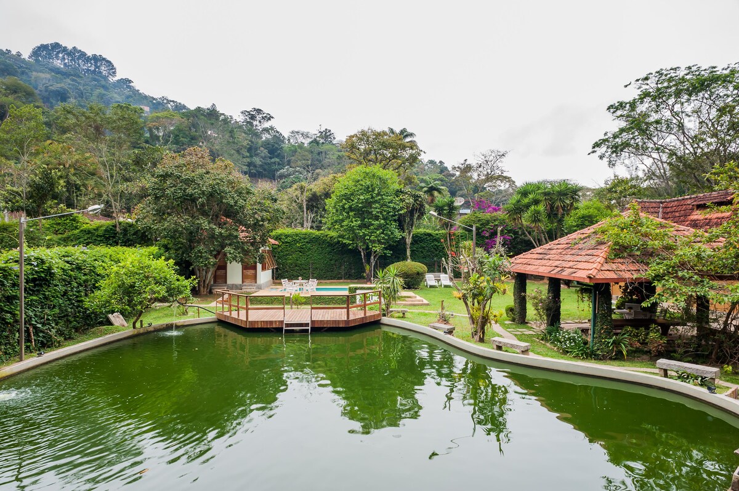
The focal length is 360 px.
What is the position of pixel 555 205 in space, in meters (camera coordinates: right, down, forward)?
(10.40, -2.23, 20.30)

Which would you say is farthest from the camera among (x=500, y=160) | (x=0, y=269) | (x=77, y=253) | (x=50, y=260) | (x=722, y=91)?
(x=500, y=160)

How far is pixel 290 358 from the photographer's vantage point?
1007 centimetres

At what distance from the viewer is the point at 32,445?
17.8 ft

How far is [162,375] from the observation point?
27.8 feet

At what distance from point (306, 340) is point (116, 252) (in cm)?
852

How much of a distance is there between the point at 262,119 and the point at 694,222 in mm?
66170

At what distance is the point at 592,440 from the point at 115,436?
24.9ft

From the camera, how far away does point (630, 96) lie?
70.2ft

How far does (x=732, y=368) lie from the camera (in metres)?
8.38

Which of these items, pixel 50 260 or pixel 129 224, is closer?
pixel 50 260

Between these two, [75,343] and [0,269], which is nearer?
[0,269]

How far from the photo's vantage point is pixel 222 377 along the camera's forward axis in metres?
8.44

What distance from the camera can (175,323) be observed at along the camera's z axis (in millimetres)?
13055

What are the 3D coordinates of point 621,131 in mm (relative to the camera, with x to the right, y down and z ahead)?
(15272, -6881, 21938)

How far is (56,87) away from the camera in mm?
73312

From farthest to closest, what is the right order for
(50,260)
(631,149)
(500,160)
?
(500,160) → (631,149) → (50,260)

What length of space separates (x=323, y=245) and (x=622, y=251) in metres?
17.8

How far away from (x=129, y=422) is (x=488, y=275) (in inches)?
363

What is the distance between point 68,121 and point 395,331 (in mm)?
32807

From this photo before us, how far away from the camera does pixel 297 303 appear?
15609 millimetres

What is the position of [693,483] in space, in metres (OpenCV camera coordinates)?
(4.18, 3.09, 4.68)
